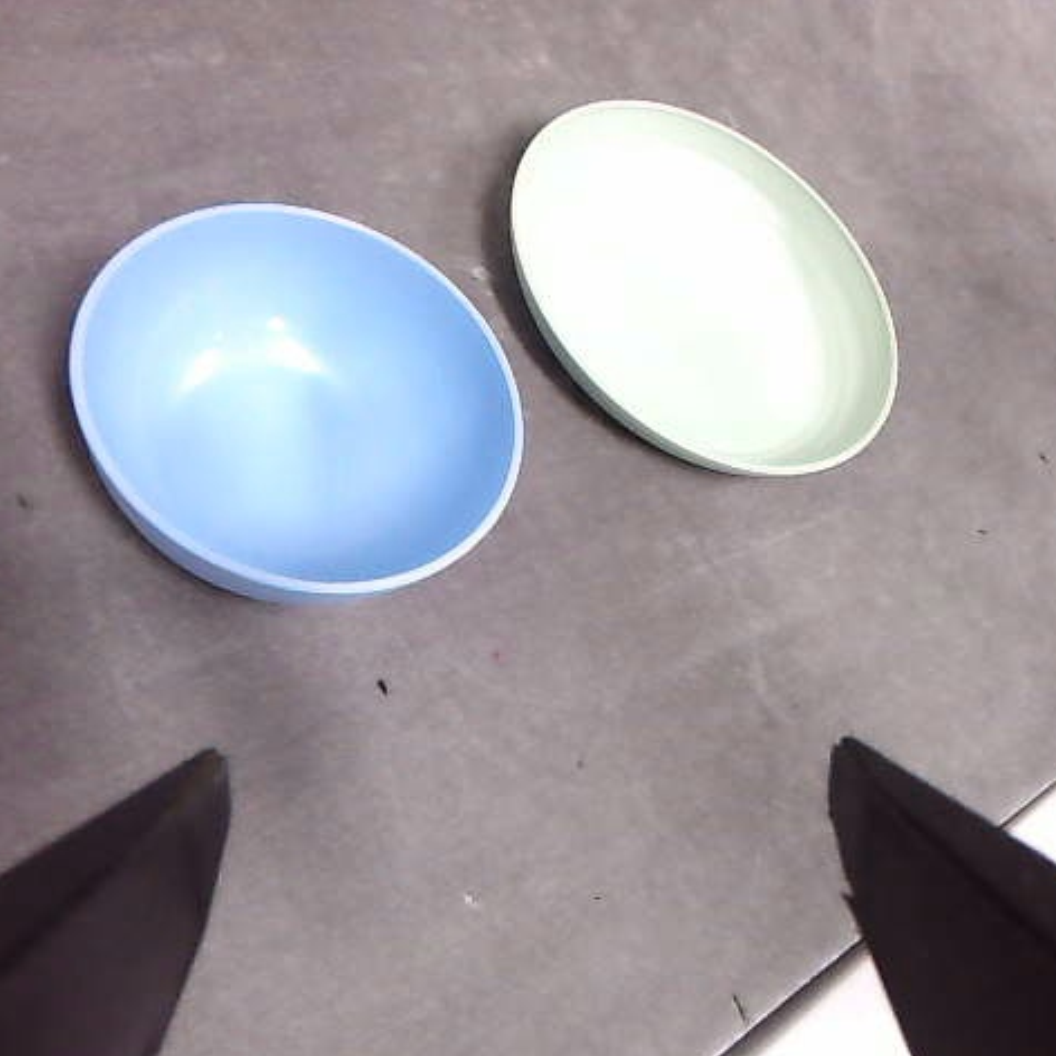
Query: Would a person carrying the green plate at pixel [699, 287] over to the blue bowl at pixel [300, 410] have to move it toward the right or the left side of the photo?
Result: left
Query: Is a finger opening of 210 mm too small for the blue bowl at pixel [300, 410]?
Result: Nope.
